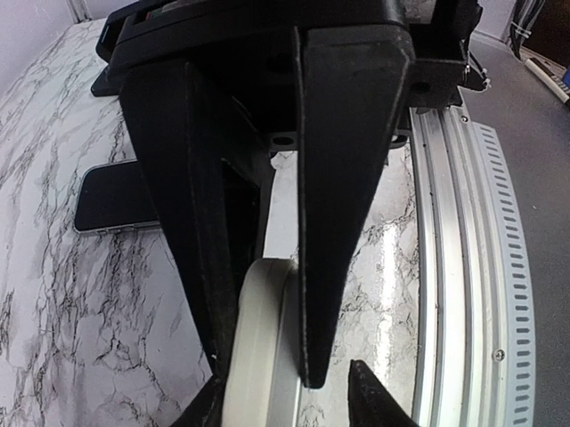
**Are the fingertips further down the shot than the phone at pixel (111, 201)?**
yes

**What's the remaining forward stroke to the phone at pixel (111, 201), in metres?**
0.168 m

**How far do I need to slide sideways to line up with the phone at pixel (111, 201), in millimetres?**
168 mm left

